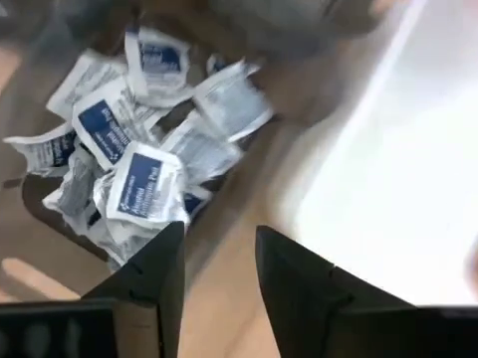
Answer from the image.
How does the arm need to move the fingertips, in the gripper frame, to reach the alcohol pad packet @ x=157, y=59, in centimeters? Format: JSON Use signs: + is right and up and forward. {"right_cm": -3.5, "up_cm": 5.9, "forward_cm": 13.0}
